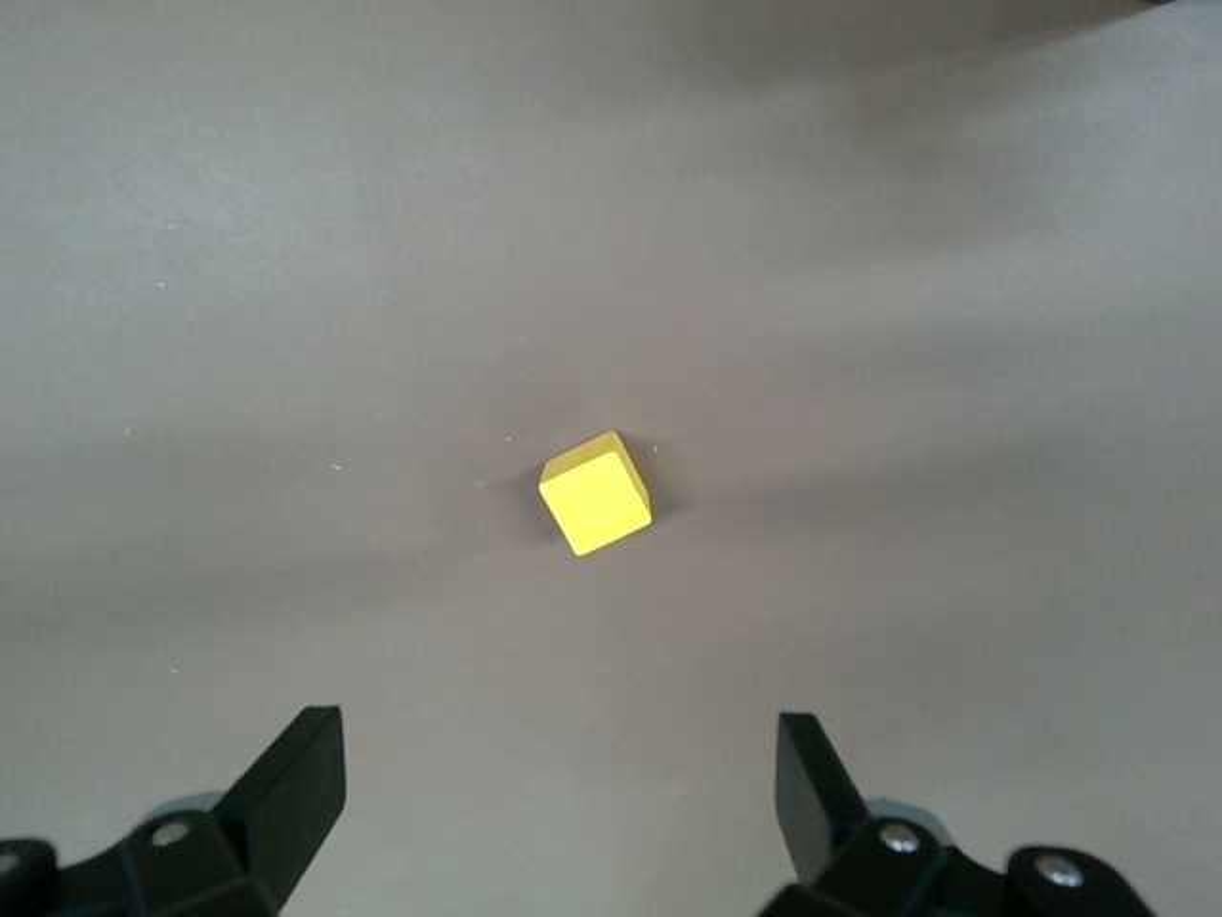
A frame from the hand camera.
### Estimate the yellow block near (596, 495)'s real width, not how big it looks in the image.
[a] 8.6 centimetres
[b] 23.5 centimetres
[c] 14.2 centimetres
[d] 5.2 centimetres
[d] 5.2 centimetres

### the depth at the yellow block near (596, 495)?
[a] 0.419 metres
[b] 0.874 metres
[a] 0.419 metres

